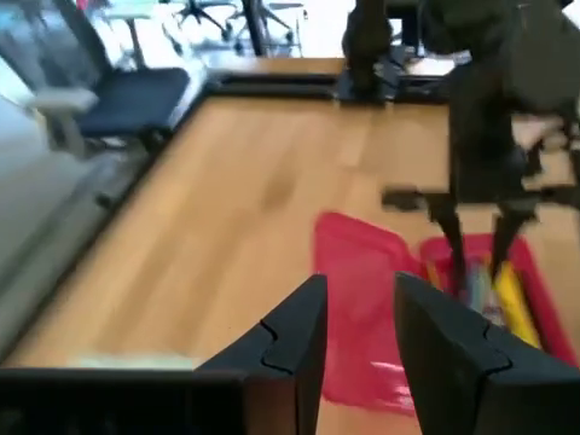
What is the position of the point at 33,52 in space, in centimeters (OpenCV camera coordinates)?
(-101.7, -65.5, 160.4)

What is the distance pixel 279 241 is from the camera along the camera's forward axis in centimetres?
60.2

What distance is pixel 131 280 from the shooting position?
602 millimetres

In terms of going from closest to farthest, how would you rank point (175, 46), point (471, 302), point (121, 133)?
point (471, 302) < point (121, 133) < point (175, 46)

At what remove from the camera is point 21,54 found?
5.125 feet

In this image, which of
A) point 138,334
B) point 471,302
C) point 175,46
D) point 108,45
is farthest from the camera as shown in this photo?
point 175,46

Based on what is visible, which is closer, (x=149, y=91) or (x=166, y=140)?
(x=166, y=140)

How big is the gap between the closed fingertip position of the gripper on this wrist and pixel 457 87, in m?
0.323

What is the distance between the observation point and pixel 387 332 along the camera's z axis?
0.440 m

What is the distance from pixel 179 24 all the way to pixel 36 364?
3.226 metres

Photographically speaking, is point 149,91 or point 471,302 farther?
point 149,91

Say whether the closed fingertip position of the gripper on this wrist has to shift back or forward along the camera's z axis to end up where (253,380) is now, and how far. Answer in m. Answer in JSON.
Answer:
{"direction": "back", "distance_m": 0.067}

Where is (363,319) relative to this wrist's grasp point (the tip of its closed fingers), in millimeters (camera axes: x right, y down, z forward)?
(67, 96, 331)

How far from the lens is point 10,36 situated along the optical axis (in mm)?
1522

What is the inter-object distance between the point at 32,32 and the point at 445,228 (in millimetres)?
1835

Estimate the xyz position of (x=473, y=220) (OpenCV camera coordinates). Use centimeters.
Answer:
(26.8, 0.4, 55.7)

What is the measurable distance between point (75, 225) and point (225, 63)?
1.394 metres

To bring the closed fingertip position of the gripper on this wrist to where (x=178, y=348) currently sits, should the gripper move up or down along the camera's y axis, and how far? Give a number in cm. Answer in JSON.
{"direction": "down", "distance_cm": 15.1}

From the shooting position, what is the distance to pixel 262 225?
0.629 meters

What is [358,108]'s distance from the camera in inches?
30.91

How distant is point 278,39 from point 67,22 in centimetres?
149.8

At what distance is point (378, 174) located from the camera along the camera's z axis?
65.7cm

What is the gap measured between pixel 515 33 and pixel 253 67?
2.355 feet

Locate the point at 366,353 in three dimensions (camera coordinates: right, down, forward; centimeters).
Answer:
(8.6, 15.1, 42.9)

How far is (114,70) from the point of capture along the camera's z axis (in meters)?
1.879

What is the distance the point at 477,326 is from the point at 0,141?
10.464ft
